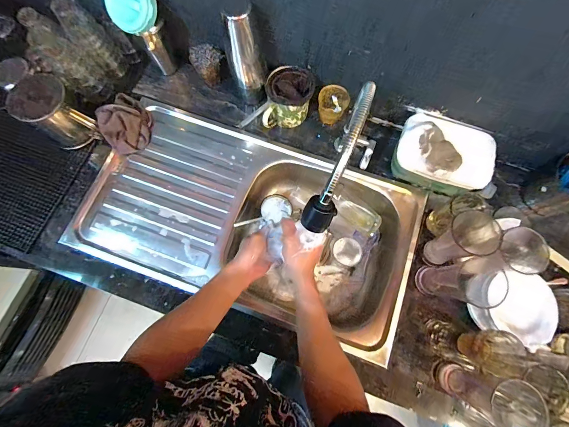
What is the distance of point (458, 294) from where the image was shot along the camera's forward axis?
1.995 ft

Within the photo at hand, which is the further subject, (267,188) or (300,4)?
(267,188)

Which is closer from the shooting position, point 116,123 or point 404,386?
point 404,386

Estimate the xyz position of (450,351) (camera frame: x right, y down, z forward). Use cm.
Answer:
(34.8, 28.8, 60.9)

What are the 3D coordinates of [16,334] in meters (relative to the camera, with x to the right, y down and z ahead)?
(-1.040, 0.468, 1.130)

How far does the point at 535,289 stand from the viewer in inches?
23.54

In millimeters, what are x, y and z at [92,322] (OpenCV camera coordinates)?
(-901, 512, 1364)

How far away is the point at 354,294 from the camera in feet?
2.376

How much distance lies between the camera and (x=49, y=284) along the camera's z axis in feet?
3.921

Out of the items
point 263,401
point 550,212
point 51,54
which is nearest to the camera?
point 263,401

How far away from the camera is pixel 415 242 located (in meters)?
0.652

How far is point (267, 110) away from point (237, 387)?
0.534m

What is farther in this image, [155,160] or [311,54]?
[155,160]

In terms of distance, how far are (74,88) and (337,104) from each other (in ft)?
1.944

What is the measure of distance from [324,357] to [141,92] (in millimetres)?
763

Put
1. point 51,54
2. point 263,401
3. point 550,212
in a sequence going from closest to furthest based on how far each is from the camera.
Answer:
point 263,401
point 51,54
point 550,212

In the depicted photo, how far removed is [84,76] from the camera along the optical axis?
63.7 cm

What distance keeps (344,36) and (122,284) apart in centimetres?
71.4

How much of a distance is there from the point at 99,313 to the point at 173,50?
4.094 ft

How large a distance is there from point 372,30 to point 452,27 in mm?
149

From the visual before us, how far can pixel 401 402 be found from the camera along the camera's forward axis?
56.4 centimetres

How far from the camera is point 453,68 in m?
0.592

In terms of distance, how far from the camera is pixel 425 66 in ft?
2.006
